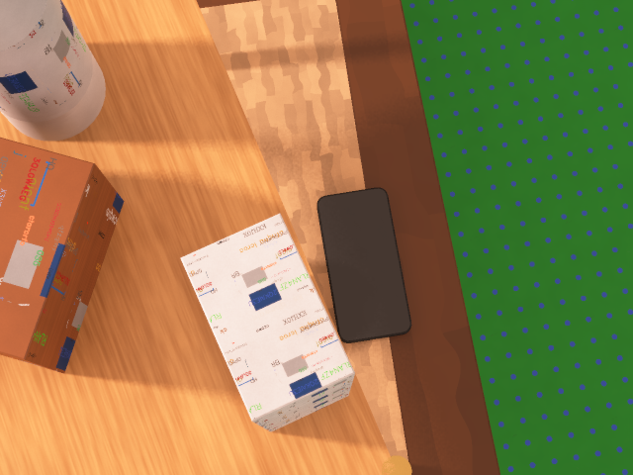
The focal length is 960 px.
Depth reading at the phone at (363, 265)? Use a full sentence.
The range from the camera to the phone at (363, 265) is 0.995 m.
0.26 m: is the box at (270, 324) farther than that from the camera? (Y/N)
Y
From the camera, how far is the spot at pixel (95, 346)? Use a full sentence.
The estimated depth of the spot at pixel (95, 346) from the camera is 0.662 m.
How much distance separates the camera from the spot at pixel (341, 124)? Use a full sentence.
The z-distance from the camera to the spot at pixel (341, 124) is 1.039 m.
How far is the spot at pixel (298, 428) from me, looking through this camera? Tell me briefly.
The spot at pixel (298, 428) sits 0.648 m from the camera.
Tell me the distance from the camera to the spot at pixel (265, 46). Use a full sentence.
The z-distance from the camera to the spot at pixel (265, 46) is 1.061 m.
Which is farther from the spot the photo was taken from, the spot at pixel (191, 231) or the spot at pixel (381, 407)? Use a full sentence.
Between the spot at pixel (191, 231) and the spot at pixel (381, 407), the object deeper in the scene is the spot at pixel (381, 407).
